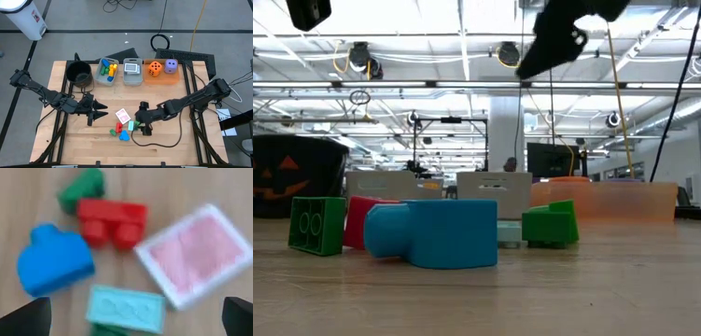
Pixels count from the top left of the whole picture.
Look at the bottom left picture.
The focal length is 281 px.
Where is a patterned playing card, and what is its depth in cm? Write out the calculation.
Location: (197, 254)
Opposite edges: (175, 222), (219, 286)
Apparent size = √((219 - 175)² + (286 - 222)²) = 78 px
True size ≈ 7.0 cm
Depth = focal length · true size / apparent size = 281 · 7.0 / 78 = 25.2 cm
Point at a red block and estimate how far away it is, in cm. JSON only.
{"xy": [110, 220], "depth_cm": 25.4}
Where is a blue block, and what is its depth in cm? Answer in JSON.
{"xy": [54, 262], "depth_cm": 24.0}
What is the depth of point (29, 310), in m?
0.090
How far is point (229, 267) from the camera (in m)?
0.248
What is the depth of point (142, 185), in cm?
30.0
